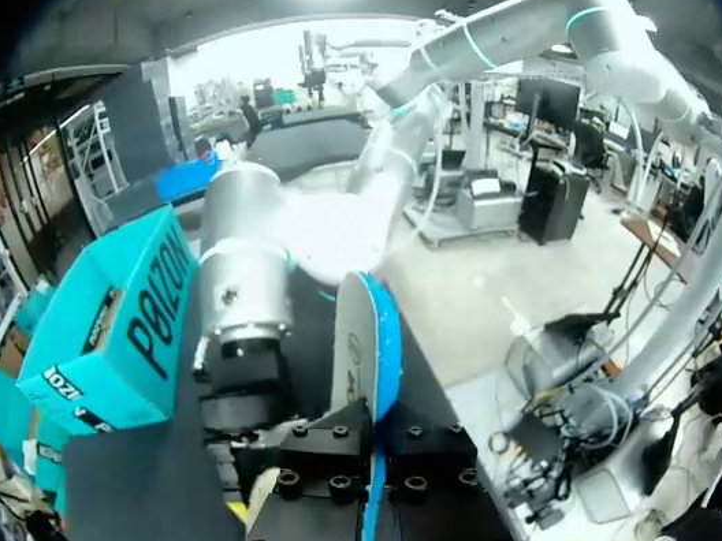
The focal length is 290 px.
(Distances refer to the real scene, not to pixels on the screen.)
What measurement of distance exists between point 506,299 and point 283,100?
393.5 cm

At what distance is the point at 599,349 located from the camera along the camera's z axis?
2.555 ft

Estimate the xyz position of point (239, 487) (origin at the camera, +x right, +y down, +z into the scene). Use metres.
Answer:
(-0.124, 0.207, 0.206)

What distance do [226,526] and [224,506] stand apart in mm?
26

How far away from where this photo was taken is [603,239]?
197.2 centimetres

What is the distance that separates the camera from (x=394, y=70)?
447mm

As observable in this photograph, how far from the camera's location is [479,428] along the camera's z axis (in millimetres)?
854

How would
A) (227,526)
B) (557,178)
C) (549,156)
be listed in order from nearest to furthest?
(227,526)
(557,178)
(549,156)

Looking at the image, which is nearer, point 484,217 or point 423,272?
point 423,272

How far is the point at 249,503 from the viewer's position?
0.196 meters

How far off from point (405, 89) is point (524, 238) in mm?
1900

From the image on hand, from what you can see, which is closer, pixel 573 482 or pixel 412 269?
pixel 573 482

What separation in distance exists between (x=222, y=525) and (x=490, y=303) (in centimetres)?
150.8

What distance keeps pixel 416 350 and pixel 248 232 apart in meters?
0.267

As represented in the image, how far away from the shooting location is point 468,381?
3.346ft

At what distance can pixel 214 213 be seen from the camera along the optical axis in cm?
28.5

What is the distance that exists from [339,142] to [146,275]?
1.219 metres

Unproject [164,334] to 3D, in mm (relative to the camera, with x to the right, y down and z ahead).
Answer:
(-310, 91, 371)

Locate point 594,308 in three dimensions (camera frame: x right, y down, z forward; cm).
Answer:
(143.0, 19.3, 134.5)

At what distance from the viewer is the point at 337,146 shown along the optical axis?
1305 mm

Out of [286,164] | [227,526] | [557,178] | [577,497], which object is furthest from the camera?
[557,178]

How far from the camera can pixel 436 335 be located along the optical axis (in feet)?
4.230
